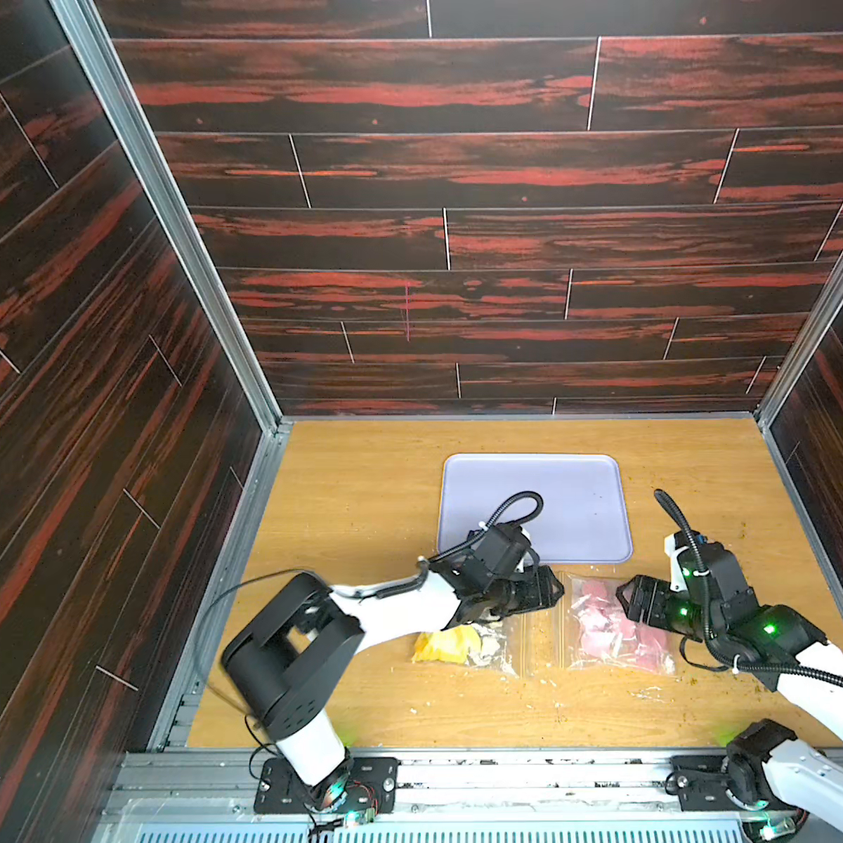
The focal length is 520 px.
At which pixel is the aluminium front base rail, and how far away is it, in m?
(453, 795), 0.756 m
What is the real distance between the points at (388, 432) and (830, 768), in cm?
98.2
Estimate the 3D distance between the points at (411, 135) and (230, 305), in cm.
49.7
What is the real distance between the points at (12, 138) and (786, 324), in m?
1.25
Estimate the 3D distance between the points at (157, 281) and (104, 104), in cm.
23.9
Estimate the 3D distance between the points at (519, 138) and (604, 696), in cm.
88.0
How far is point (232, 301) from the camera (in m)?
1.01
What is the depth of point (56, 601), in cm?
66.0
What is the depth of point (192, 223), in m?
0.89
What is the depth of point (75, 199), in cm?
68.5
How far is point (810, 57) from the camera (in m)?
0.71
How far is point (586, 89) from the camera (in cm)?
73.2
